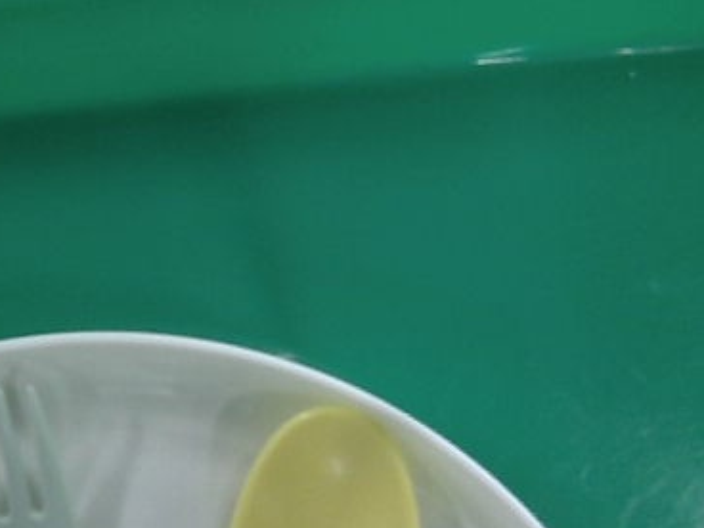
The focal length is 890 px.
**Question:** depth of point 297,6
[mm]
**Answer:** 150

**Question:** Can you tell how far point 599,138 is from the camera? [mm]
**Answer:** 173

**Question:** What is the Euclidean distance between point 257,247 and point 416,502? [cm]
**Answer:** 5.3

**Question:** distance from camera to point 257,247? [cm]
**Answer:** 16.4

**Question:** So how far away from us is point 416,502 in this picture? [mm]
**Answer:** 154

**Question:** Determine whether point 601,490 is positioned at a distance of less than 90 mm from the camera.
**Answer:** no

